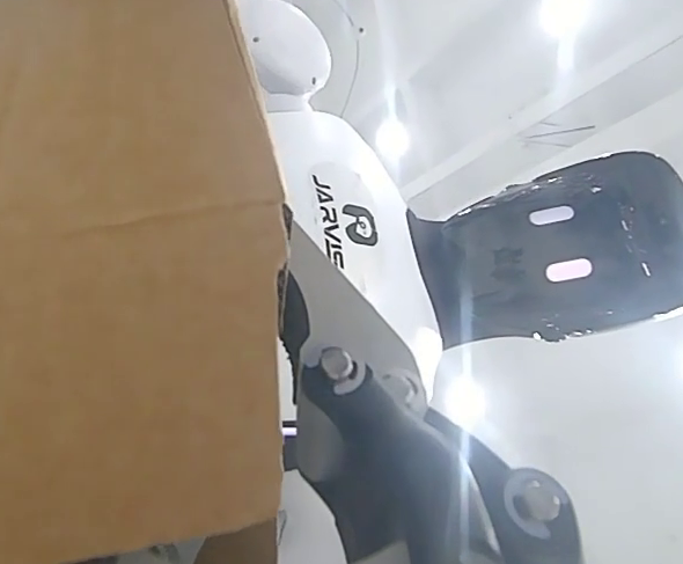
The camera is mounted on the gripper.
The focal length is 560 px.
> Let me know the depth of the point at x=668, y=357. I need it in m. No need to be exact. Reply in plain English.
The camera sees the point at x=668, y=357 at a depth of 4.29 metres.
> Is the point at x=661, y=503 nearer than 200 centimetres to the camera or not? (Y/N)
N
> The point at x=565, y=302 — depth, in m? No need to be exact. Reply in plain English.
In this image, the depth of the point at x=565, y=302 is roughly 0.52 metres.
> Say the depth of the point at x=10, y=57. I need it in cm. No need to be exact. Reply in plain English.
In this image, the depth of the point at x=10, y=57 is roughly 8 centimetres.
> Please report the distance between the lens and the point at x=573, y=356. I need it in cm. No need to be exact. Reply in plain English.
The depth of the point at x=573, y=356 is 459 centimetres.
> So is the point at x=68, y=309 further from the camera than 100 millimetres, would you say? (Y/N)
N
